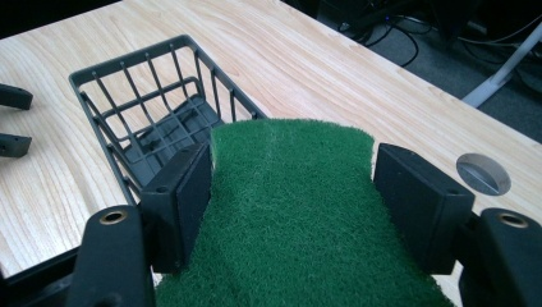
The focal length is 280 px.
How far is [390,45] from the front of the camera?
1.51 meters

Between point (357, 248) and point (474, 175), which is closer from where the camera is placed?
point (357, 248)

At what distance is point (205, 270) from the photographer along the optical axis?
0.256 ft

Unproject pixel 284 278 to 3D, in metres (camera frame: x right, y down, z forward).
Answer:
(0.004, 0.034, 0.076)

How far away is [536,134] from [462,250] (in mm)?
1515

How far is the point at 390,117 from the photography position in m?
0.32

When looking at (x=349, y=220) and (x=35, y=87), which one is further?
(x=35, y=87)

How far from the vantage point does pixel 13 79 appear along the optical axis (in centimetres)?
34.0

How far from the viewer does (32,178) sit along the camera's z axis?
261 millimetres

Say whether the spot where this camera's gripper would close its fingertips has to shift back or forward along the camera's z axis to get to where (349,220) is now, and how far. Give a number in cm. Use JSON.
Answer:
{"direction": "back", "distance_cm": 2.4}

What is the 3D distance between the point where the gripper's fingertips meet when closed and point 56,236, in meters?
0.23

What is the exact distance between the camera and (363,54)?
0.38m

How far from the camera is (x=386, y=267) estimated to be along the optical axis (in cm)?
7.8

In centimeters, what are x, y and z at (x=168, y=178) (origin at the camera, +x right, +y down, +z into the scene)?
(-2.7, 0.7, 7.4)

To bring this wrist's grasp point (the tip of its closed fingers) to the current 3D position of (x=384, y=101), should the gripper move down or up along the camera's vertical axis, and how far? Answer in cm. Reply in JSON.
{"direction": "up", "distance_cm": 6.8}

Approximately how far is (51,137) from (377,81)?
37.9cm

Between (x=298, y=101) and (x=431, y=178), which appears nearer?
(x=431, y=178)

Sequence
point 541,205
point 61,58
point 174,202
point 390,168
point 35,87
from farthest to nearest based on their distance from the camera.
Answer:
1. point 61,58
2. point 35,87
3. point 541,205
4. point 390,168
5. point 174,202

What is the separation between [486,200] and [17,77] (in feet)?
1.77

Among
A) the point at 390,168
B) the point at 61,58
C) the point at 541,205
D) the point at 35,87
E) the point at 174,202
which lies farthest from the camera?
the point at 61,58

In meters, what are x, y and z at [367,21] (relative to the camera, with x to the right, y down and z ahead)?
(0.498, -0.679, 1.421)

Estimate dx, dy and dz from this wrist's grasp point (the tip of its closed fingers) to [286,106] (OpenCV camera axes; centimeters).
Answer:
(1.0, -6.0, 20.9)

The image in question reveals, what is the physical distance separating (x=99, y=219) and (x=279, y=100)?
28.0 centimetres

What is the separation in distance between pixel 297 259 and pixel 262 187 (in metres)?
0.03

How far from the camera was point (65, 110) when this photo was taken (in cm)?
31.3

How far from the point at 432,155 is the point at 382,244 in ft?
0.80

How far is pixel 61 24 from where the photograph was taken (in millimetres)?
412
